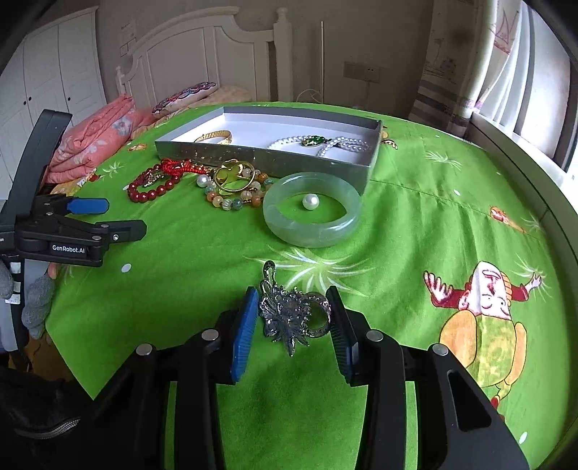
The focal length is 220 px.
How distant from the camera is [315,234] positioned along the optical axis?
15.0cm

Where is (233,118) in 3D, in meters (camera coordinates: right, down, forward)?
(-0.108, -0.226, 0.366)

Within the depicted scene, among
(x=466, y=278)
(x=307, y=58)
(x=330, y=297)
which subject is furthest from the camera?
(x=307, y=58)

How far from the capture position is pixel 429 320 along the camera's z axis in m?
0.114

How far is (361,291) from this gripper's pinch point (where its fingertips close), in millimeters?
44

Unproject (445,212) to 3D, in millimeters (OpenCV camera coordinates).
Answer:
(153, -27, 180)

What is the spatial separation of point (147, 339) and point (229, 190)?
144 millimetres

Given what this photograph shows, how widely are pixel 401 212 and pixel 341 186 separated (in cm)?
5.9

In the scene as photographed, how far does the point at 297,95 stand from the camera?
100.0 cm

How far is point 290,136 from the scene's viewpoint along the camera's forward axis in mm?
298

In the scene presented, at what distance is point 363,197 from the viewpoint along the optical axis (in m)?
0.198

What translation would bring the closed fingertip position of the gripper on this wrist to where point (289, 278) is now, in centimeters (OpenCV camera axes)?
(-0.2, -1.2, 1.2)

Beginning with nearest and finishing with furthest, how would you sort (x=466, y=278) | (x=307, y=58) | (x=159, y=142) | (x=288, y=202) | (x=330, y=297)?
1. (x=330, y=297)
2. (x=466, y=278)
3. (x=288, y=202)
4. (x=159, y=142)
5. (x=307, y=58)

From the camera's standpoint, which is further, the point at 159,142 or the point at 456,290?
the point at 159,142

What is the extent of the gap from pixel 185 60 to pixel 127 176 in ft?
4.188

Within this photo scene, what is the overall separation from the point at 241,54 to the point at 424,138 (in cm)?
108.8

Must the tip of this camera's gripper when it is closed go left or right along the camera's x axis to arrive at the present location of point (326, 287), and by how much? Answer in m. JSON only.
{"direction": "right", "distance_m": 0.021}

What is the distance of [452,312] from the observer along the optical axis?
11.5cm

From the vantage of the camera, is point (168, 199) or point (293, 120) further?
point (293, 120)

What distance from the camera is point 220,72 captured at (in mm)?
962

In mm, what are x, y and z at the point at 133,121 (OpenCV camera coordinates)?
(-898, -673, 904)

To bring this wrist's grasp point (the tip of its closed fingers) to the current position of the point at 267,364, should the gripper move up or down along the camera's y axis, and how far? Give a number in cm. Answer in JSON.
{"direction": "down", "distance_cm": 3.0}

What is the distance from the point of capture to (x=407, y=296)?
127 millimetres

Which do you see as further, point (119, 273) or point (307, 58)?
point (307, 58)

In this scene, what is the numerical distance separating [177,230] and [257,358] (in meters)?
0.128

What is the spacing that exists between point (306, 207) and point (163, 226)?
0.131 metres

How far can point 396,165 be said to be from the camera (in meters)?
0.240
